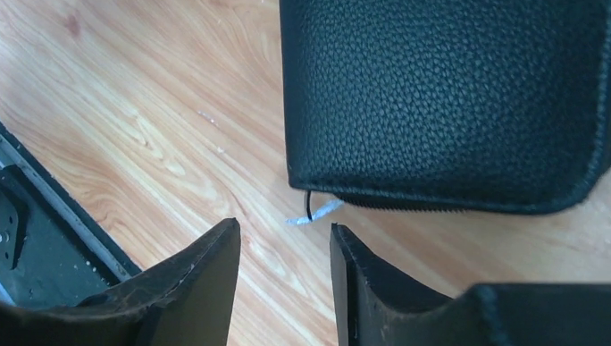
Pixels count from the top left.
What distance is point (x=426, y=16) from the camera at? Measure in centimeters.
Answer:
12.3 cm
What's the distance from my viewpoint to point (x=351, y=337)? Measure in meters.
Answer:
0.079 m
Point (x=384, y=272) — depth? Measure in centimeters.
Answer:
9.2 cm
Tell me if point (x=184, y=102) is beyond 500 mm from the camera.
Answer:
no
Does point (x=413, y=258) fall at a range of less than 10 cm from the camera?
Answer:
no
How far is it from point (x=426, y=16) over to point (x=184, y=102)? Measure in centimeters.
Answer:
13.3 cm
